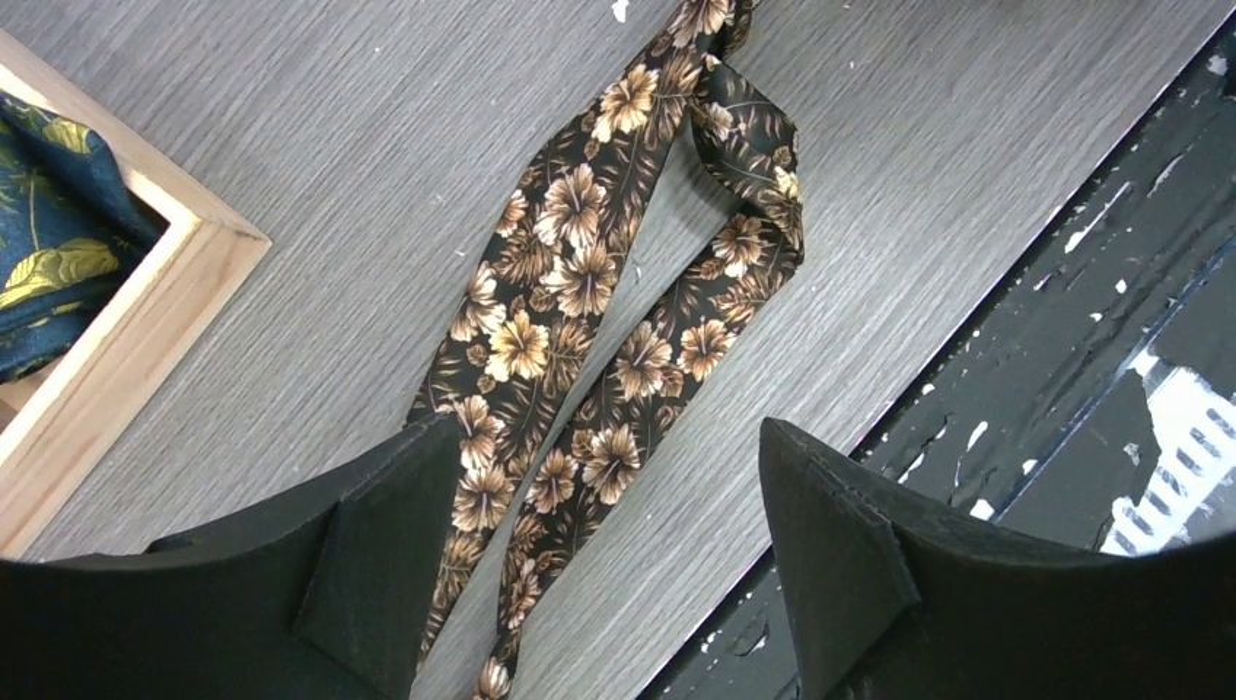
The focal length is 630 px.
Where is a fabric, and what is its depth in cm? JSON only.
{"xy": [503, 371], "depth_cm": 24.5}
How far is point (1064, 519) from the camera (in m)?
0.265
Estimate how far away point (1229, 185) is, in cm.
26.7
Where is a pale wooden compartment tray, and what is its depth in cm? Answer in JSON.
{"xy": [70, 407], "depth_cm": 20.5}
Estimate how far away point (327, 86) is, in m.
0.244
